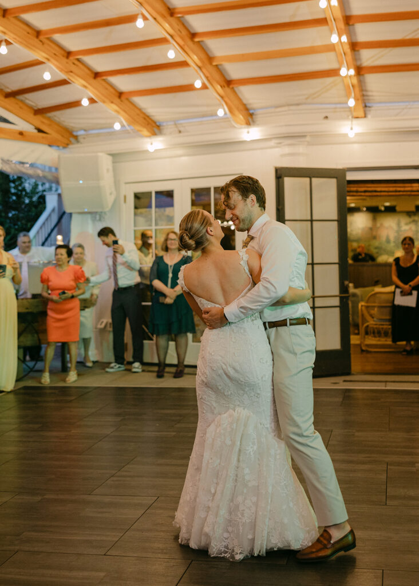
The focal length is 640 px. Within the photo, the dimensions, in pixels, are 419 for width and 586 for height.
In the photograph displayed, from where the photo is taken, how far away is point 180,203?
7.98 m

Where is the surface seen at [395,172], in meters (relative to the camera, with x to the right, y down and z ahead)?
(2.17, -1.40, 7.43)

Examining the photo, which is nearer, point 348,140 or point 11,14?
point 11,14

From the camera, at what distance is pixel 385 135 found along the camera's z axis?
23.8ft

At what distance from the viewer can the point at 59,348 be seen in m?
10.8

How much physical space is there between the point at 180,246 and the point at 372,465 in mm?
1983

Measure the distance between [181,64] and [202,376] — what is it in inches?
174

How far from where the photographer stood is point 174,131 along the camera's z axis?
7.90 metres

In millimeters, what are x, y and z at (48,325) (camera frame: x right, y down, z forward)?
(-1769, 356, 7035)

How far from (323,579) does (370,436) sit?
220cm

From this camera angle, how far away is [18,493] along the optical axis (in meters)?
3.60

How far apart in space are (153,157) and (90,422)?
405 centimetres

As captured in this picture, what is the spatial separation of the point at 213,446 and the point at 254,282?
0.72 meters

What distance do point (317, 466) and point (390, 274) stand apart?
10.5 meters

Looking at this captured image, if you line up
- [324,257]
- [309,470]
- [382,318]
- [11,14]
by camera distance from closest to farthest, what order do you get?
[309,470], [11,14], [324,257], [382,318]

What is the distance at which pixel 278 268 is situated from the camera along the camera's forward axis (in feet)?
8.36

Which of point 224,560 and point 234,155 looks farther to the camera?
point 234,155

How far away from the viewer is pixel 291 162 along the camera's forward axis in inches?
291

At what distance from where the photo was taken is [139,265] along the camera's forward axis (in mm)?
7730

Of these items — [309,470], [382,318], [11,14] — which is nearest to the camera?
[309,470]

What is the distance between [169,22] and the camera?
539cm

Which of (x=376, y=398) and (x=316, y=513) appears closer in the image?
(x=316, y=513)

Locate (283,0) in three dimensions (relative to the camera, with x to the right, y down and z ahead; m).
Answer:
(0.59, -2.32, 5.06)
